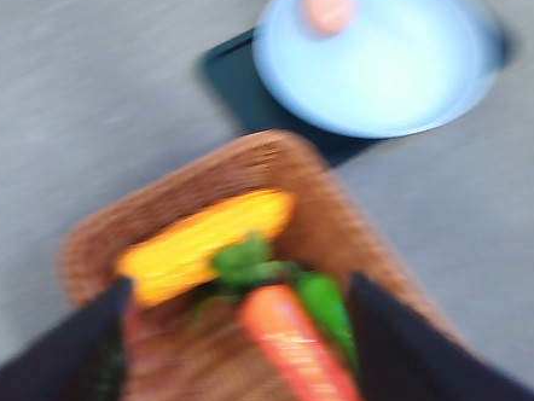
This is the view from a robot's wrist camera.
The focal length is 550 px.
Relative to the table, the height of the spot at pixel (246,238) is 5.4 centimetres.
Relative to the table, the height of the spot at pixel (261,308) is 5.4 centimetres.
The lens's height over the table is 42.7 centimetres.
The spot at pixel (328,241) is 3.6 centimetres above the table.
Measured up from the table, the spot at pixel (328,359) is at 4.4 centimetres.
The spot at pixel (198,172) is 6.6 centimetres above the table.
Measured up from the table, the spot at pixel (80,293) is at 6.6 centimetres.
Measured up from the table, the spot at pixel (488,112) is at 0.0 centimetres.
